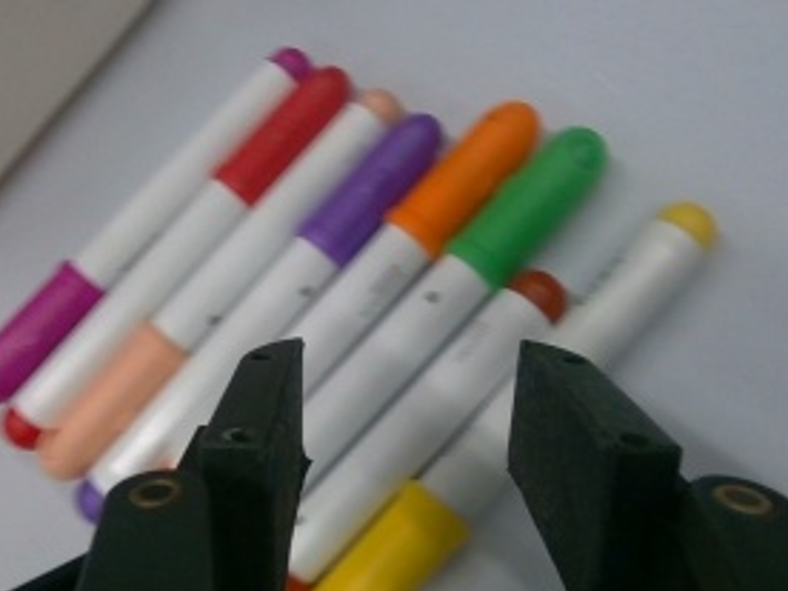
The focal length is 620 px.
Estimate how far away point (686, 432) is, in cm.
14.0
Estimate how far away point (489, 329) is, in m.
0.144
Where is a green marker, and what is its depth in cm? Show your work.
Pixel: (506, 235)
Edges: (422, 280), (464, 319)
Apparent size = sqrt((464 - 422)^2 + (319 - 280)^2) = 57 px
Real size ≈ 1.4 cm
Distance from the camera = focal length * real size / apparent size = 620 * 1.4 / 57 = 15.2 cm
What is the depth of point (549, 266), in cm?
15.8
